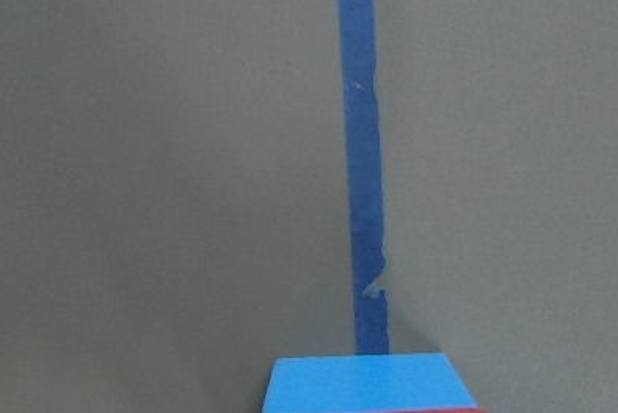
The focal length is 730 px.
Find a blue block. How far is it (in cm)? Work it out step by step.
Pixel: (309, 387)
Edges: (269, 388), (462, 381)
Apparent size = sqrt((462 - 269)^2 + (388 - 381)^2) = 193 px
Actual size ≈ 4.8 cm
Depth = focal length * actual size / apparent size = 730 * 4.8 / 193 = 18.2 cm
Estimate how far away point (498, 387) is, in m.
0.215
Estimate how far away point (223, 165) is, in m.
0.208
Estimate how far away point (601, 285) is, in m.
0.213
